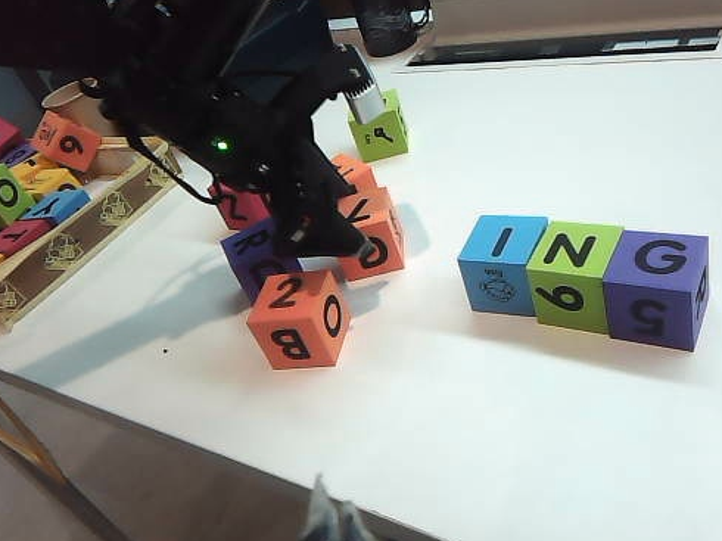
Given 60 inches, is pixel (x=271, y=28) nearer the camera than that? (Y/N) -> Y.
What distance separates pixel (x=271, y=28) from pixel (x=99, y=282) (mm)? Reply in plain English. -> A straight line from pixel (x=271, y=28) to pixel (x=99, y=282) would be 407 millimeters long.
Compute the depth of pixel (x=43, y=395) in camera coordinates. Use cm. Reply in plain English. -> Relative to the camera, pixel (x=43, y=395) sits at a depth of 61.6 centimeters.
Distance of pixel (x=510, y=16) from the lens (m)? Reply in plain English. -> From where the picture was taken, pixel (x=510, y=16) is about 0.845 meters away.
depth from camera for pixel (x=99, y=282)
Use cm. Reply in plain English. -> The z-distance from the camera to pixel (x=99, y=282) is 69.2 centimeters.
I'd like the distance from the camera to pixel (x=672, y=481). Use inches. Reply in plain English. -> The estimated depth of pixel (x=672, y=481) from the camera is 13.6 inches.
